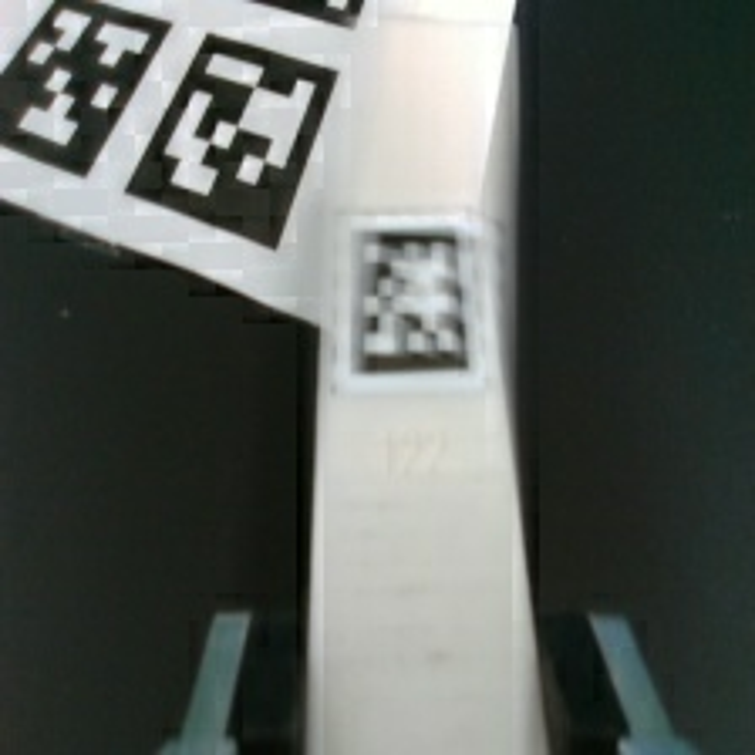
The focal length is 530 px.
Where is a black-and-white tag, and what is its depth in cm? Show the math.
Pixel: (230, 149)
Endpoints: (169, 108), (304, 161)
Span in pixels = sqrt((304 - 169)^2 + (161 - 108)^2) = 145 px
Actual span ≈ 4.6 cm
Depth = focal length * actual span / span in pixels = 530 * 4.6 / 145 = 16.8 cm
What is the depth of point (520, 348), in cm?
12.8
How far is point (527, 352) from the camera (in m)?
0.13
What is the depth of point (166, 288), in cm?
13.9
